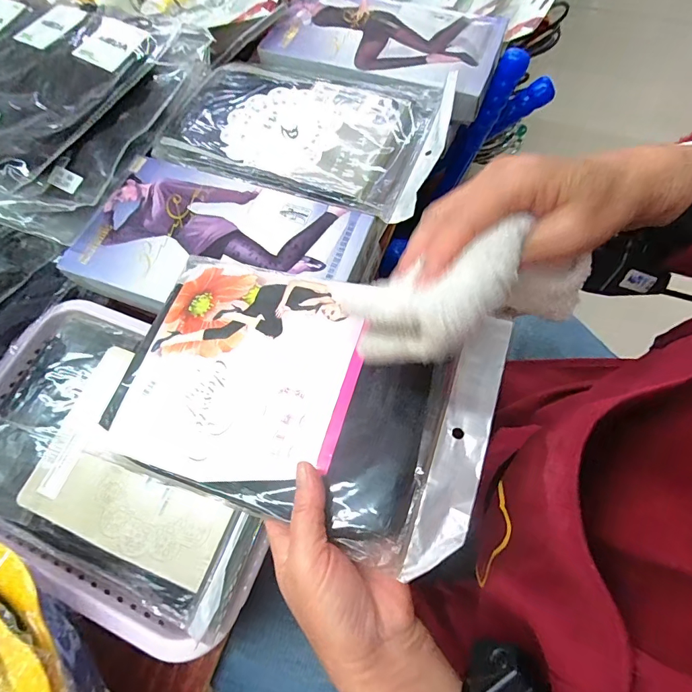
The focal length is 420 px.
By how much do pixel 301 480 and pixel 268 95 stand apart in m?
0.439

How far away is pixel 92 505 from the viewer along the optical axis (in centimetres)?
33.9

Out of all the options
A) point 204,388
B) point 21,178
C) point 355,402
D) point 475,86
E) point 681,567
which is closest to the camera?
point 681,567

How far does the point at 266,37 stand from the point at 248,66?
4.3 cm

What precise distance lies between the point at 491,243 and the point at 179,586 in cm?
32.2

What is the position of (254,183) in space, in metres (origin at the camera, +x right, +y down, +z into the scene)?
(-0.092, -0.165, 0.428)

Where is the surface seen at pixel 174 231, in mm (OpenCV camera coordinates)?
(-167, -111, 411)

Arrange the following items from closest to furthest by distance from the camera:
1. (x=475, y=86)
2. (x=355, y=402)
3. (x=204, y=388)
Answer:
(x=355, y=402) → (x=204, y=388) → (x=475, y=86)

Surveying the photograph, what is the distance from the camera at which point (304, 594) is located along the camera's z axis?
222 millimetres

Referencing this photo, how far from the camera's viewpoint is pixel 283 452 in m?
0.284

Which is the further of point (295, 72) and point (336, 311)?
point (295, 72)

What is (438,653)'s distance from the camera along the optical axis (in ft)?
0.801

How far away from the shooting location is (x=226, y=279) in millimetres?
366

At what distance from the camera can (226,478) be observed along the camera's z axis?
0.283m

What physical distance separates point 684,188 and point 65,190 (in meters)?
0.499

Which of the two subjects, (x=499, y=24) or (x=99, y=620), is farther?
(x=499, y=24)

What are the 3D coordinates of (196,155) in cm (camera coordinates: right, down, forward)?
(-16.0, -20.3, 45.1)

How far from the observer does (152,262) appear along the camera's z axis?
400 millimetres

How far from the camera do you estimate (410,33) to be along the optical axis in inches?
19.80

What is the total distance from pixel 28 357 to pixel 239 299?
238 mm

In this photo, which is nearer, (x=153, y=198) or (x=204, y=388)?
(x=204, y=388)

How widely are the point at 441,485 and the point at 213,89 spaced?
1.656ft

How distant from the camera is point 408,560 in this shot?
244mm
